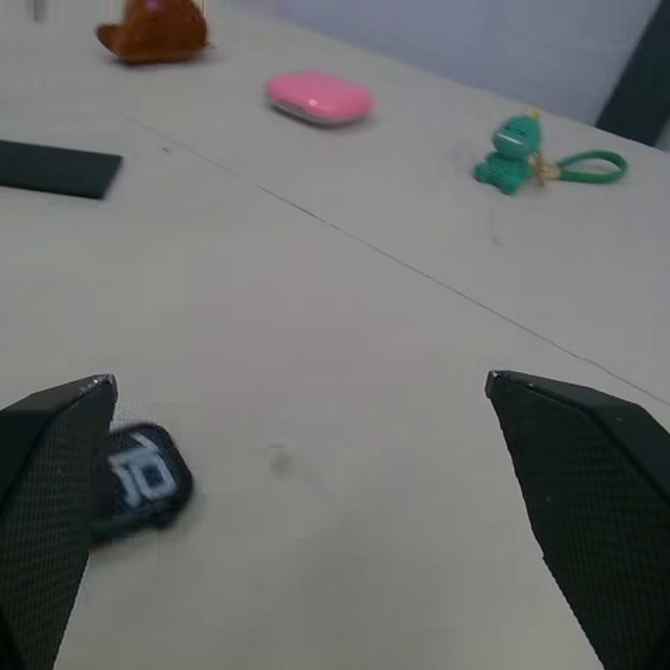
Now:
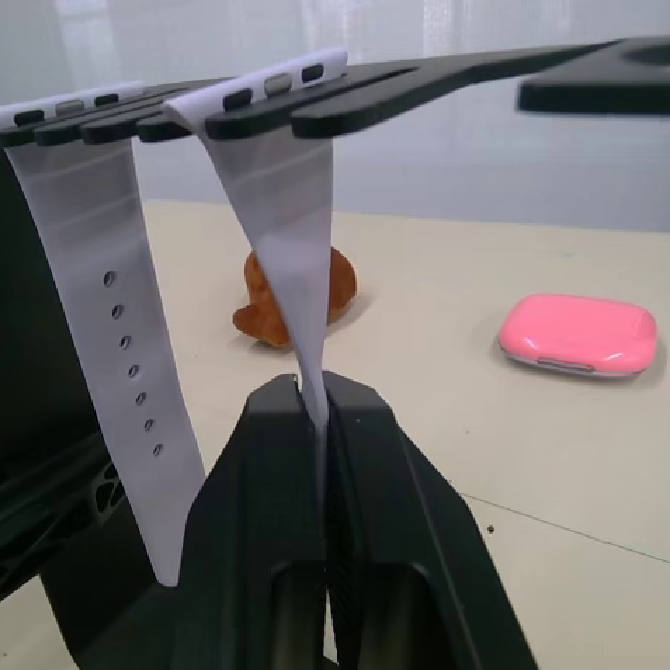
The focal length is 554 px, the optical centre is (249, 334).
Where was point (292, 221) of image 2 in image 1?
out of view
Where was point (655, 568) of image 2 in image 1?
[231, 173]
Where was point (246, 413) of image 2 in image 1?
on the gripper
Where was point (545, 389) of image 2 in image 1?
[270, 117]
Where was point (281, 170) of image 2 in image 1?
out of view
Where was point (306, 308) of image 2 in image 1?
out of view
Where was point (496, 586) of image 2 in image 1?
on the gripper
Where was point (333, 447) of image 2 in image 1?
on the gripper
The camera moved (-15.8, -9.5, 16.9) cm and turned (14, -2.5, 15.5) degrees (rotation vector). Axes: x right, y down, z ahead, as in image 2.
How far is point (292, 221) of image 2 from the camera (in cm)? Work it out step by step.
In image 1: out of view, so can't triangulate
Depth by eye ≈ 7.1 cm
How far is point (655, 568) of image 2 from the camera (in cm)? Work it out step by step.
In image 1: (231, 173)
Lens distortion: small
With the camera's turn undone = (231, 173) rotated by (-14, 2.5, -15.5) degrees = (232, 318)
Parallax in x = 232 - 655 = -423 px
Pixels from centre = 232 - 249 = -17 px
Depth = (focal length · move right - pixels from centre · move ahead) / parallax = (554 · (-15.8) - (-17) · 16.9) / (-423) = (-8753.2 - (-287.3)) / (-423) = -8465.9 / (-423) = 20.0 cm
